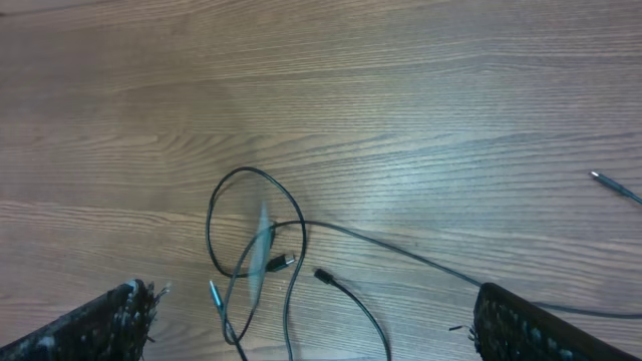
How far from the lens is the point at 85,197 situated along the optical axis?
55.2 centimetres

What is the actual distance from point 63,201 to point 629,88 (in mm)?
833

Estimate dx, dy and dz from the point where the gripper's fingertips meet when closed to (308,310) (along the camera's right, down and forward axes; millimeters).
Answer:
(-13, 139, 334)

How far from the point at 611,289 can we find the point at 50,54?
0.942 meters

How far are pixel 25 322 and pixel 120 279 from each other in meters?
0.210

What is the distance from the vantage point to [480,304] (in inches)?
3.66

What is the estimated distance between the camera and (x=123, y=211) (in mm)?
527

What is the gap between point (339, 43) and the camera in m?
0.464

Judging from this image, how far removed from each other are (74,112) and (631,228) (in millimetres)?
831

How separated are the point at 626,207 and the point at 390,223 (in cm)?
25.3

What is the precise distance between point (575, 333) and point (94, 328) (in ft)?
0.330

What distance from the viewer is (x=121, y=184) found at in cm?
53.4

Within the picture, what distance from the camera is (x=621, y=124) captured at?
36.2cm

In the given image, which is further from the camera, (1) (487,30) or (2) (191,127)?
(2) (191,127)

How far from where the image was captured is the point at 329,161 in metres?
0.446

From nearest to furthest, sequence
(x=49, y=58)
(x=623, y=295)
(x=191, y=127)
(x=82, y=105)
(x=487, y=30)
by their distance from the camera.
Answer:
(x=623, y=295) < (x=487, y=30) < (x=191, y=127) < (x=82, y=105) < (x=49, y=58)

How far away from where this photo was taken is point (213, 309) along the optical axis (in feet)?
1.524

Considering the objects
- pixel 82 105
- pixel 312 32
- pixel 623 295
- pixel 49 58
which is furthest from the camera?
pixel 49 58

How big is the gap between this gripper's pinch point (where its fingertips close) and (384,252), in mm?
334

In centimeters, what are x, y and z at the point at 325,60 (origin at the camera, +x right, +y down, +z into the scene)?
(1.1, -17.0, 46.6)

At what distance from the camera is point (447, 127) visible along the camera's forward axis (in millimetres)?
411

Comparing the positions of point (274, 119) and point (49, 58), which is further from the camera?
point (49, 58)

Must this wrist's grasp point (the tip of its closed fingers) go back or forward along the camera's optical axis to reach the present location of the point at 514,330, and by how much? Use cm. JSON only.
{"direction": "back", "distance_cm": 1.7}

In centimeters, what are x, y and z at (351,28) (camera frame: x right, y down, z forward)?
(4.8, -21.5, 46.2)

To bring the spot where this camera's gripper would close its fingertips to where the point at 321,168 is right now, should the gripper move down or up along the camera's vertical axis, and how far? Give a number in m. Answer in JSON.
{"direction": "up", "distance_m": 0.049}

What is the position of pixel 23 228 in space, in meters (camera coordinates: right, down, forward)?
(-0.531, 0.088, 0.581)

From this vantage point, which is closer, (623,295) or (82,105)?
(623,295)
